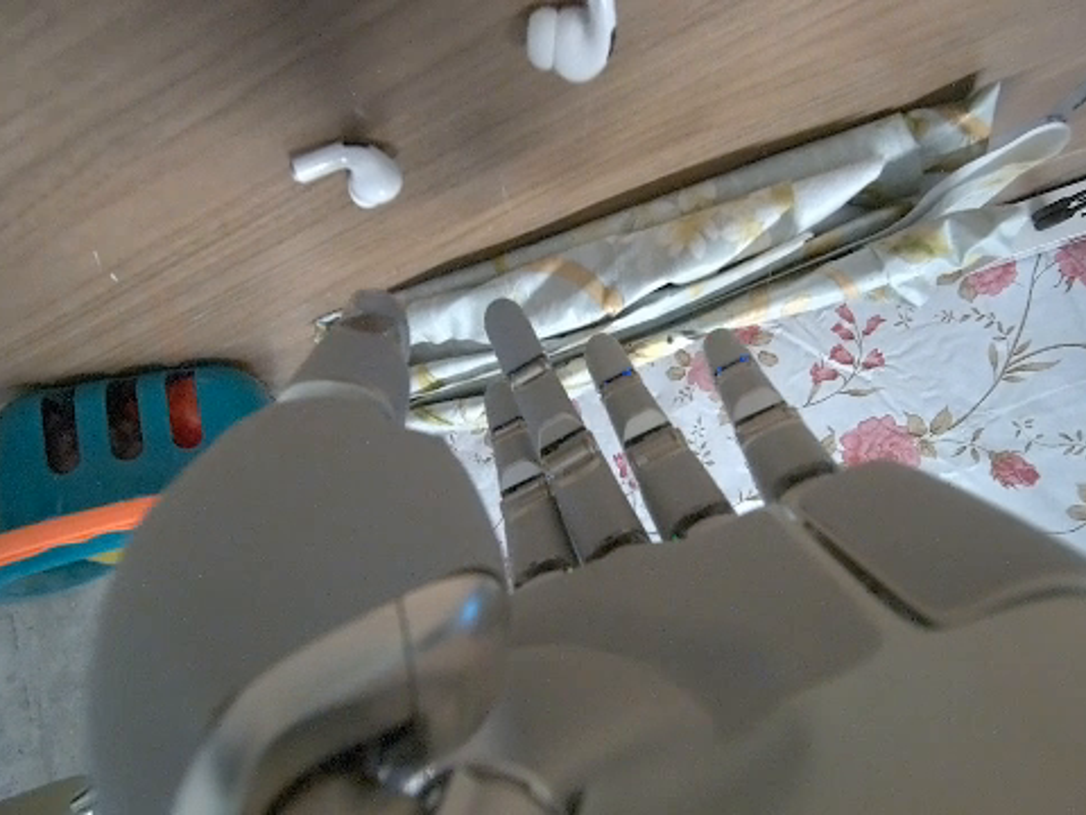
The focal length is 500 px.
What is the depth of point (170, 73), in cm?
11.9
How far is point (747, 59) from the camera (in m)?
0.175
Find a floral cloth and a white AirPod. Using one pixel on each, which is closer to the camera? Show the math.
Floral cloth: at (1073, 383), depth ≈ 51.6 cm
White AirPod: at (571, 32), depth ≈ 13.6 cm
Comparison: 13.6 < 51.6
Closer to the camera: white AirPod
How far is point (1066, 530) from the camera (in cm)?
51.7
